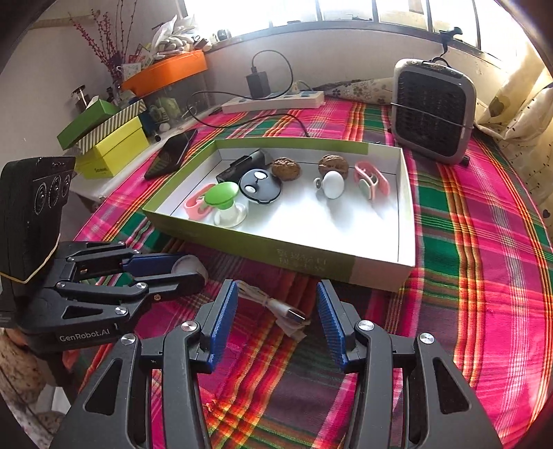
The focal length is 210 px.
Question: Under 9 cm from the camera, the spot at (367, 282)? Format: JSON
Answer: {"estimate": false}

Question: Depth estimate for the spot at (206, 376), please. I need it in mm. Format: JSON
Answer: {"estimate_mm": 112}

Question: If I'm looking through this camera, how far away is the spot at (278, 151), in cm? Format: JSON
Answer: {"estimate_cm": 24.6}

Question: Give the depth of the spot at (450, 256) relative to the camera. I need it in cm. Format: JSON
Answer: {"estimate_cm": 13.3}

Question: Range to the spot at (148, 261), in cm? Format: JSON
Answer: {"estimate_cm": 15.0}

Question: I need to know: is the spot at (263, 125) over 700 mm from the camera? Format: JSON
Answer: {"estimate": false}

